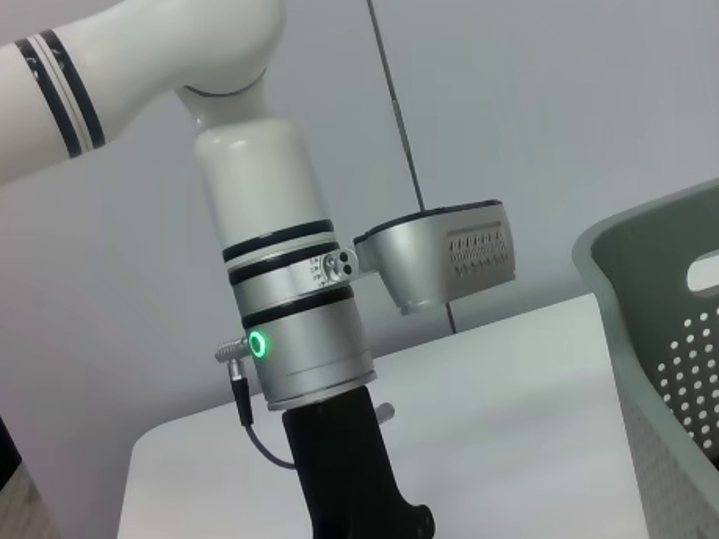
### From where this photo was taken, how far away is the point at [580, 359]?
73.3 cm

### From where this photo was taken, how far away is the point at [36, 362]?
82.5 cm

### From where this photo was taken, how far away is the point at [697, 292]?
53.7 cm

